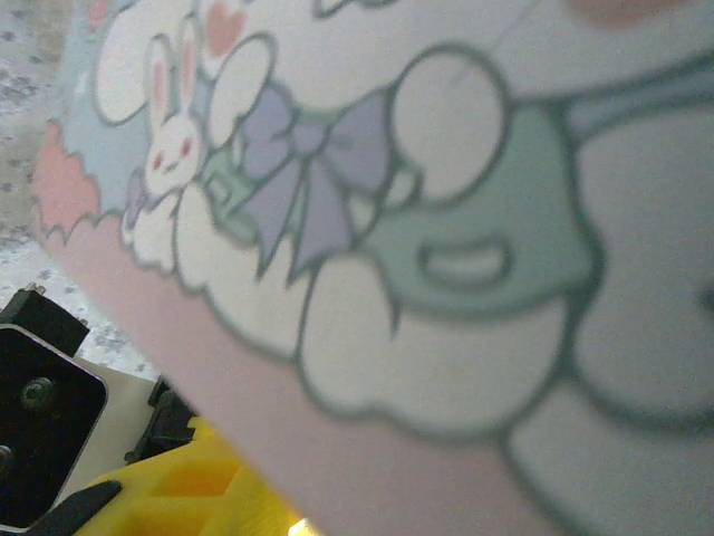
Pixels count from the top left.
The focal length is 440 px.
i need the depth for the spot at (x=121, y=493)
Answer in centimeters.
6.2 centimeters
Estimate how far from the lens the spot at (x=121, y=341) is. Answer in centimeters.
63.1 centimeters
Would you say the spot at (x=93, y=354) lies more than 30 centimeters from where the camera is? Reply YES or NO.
YES
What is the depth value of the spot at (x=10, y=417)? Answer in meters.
0.113 meters
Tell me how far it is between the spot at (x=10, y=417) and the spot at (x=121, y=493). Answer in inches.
3.0 inches
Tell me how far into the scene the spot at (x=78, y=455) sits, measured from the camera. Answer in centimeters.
12.7 centimeters
